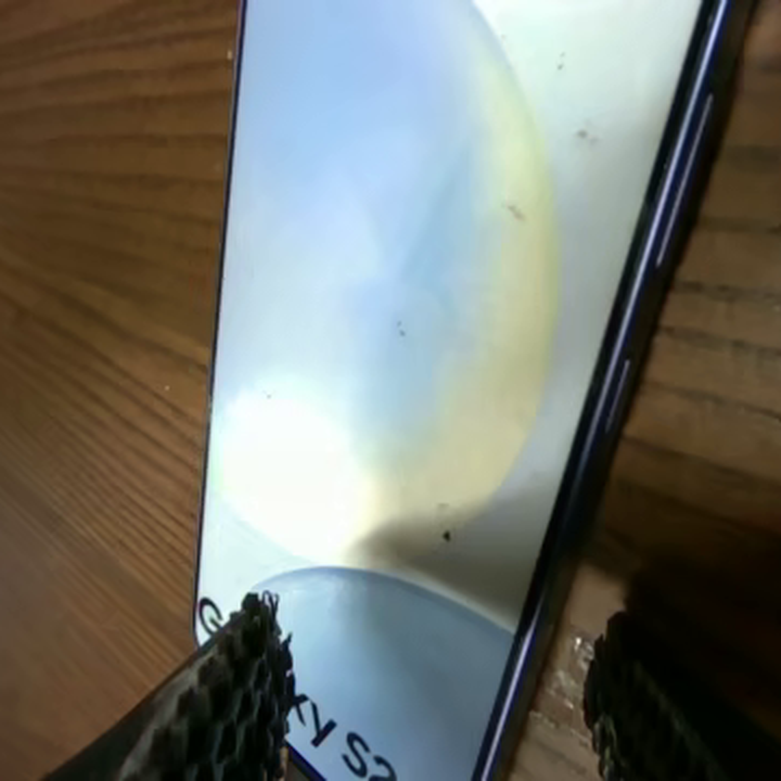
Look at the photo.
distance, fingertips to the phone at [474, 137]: 6.7cm
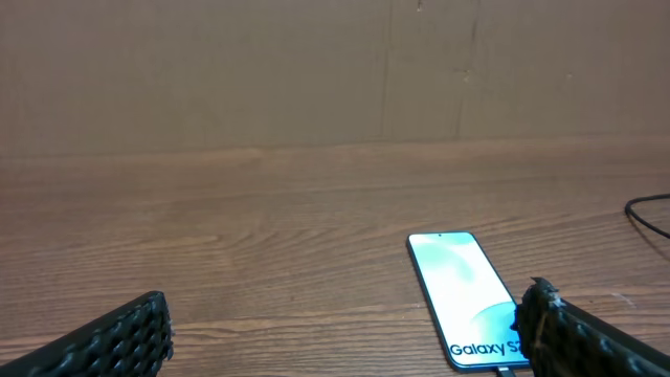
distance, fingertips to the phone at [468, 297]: 24.8cm
